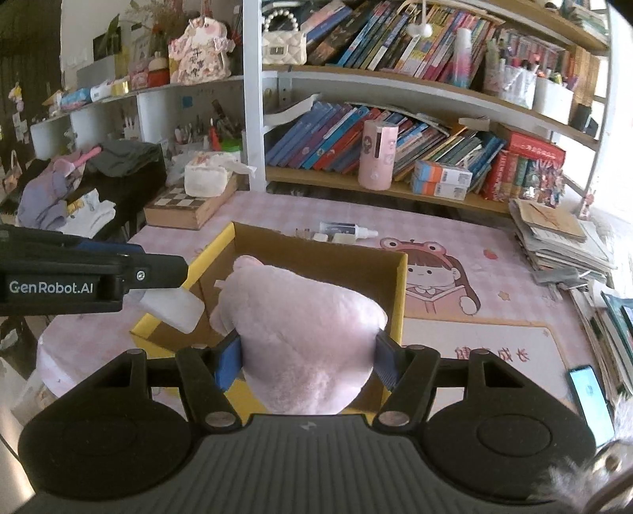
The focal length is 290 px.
Query: The point at column 316, row 142 or the pink plush toy at column 305, row 328: which one is farther away from the camera?
Result: point at column 316, row 142
Query: I'd like the distance from the camera to the point at column 321, row 392. Report lengths in mm. Digits only.
Result: 114
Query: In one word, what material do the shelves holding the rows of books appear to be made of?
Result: Wood
Query: How far off is the point at column 428, row 114 from whoever took this picture, in mm? Digits only.
Result: 751
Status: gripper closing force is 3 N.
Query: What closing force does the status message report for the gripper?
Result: 3 N
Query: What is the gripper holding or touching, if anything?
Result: A pink plush toy
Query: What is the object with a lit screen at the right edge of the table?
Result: A smartphone
Query: Tell me the distance from the viewpoint to the point at column 285, row 188. Report lengths in mm. Digits only.
Result: 821
